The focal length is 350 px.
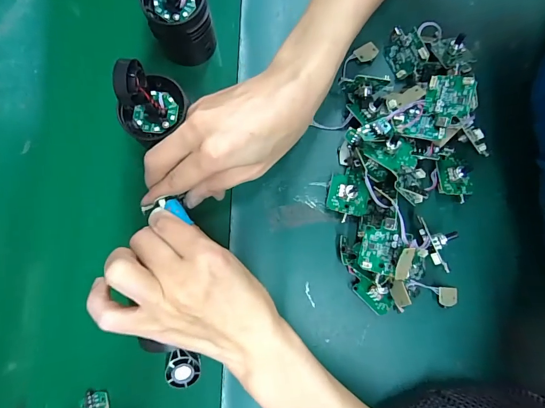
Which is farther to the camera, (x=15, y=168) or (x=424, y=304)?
(x=15, y=168)

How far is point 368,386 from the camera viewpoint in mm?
287

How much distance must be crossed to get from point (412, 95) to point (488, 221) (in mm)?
140

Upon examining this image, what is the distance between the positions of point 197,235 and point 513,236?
0.304m

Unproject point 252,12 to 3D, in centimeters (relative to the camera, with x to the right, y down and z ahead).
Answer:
(-2.0, -18.9, 34.7)

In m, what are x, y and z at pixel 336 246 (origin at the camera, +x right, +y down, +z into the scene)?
(0.058, 0.039, 0.314)

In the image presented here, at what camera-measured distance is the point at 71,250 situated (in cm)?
81.3

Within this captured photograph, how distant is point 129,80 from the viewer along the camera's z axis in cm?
22.7

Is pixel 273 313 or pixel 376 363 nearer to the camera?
pixel 273 313

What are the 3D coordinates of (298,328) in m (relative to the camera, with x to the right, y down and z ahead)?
(0.023, 0.108, 0.302)

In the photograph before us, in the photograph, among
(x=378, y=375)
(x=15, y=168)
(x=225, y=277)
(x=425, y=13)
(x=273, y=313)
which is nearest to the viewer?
(x=225, y=277)

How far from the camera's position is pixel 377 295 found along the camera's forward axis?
0.294 meters

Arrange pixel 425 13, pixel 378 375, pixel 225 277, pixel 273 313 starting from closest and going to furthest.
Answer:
pixel 225 277 → pixel 273 313 → pixel 378 375 → pixel 425 13

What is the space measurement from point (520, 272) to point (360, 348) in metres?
0.169

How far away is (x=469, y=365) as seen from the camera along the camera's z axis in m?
0.299

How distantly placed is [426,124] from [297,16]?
16.9cm

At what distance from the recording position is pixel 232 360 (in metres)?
0.225

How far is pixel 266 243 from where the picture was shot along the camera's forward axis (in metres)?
0.314

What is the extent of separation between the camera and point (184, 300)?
0.640ft

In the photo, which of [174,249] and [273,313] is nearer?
[174,249]

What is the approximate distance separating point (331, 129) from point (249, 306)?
0.623ft

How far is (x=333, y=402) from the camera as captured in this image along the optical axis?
21.0 cm

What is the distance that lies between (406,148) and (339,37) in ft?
0.369
